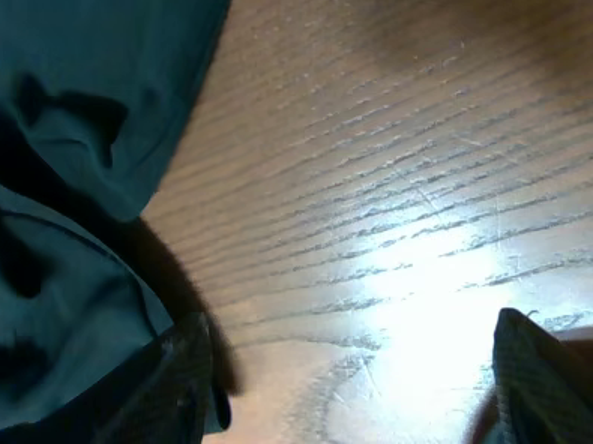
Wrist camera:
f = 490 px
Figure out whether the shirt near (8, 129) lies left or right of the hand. left
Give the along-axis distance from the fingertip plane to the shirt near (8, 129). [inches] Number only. 5.2
